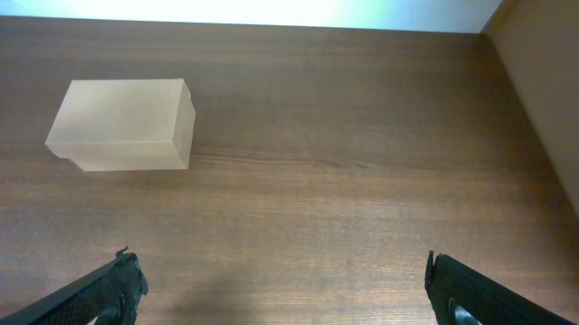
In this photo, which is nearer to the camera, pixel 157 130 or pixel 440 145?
pixel 157 130

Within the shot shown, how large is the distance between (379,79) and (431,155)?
21.7 cm

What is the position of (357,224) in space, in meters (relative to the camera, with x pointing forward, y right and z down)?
(0.510, 0.123, 0.110)

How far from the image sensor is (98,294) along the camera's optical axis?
74 mm

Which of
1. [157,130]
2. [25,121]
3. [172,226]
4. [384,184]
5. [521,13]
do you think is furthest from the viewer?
[521,13]

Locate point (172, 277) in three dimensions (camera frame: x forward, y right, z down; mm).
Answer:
(458, -180, 183)

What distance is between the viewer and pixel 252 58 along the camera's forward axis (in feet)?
2.312

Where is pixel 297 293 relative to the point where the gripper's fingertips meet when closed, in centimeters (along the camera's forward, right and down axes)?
(35.8, 1.6, 17.1)

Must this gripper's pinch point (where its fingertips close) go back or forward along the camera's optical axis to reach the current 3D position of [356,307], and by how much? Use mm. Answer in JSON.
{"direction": "forward", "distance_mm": 351}

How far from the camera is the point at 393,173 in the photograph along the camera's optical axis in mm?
562

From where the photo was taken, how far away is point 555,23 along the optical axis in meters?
0.599

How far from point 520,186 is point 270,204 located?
481 mm

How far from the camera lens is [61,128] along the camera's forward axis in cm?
46.6

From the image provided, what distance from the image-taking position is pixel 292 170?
0.558m

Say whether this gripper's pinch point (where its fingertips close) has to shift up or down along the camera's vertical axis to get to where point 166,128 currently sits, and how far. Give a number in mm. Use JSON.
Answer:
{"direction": "up", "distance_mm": 87}

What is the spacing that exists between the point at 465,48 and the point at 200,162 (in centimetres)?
71.6

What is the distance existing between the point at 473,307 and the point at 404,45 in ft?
2.606

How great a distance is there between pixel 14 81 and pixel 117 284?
0.821m

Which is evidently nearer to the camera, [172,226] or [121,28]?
[172,226]

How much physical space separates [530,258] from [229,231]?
1.677 feet

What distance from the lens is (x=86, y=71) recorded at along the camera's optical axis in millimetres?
667

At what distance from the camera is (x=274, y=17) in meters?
0.762

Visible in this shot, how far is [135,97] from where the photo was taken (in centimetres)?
49.8

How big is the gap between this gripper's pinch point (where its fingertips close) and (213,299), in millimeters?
408

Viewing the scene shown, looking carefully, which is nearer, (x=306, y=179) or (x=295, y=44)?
(x=306, y=179)

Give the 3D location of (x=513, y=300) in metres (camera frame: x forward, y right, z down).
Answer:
(0.064, 0.050, 0.031)

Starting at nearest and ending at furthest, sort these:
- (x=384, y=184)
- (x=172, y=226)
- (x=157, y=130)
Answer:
(x=157, y=130) → (x=172, y=226) → (x=384, y=184)
